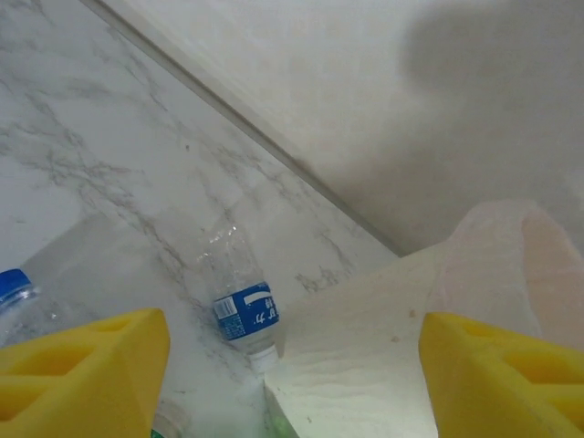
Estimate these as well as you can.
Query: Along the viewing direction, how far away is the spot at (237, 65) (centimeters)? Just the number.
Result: 50.2
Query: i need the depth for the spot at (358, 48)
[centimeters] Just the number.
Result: 44.3
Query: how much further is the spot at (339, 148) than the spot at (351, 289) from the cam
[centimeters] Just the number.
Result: 19.6
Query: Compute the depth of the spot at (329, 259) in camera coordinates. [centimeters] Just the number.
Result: 56.9
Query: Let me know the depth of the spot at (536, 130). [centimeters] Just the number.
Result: 47.1
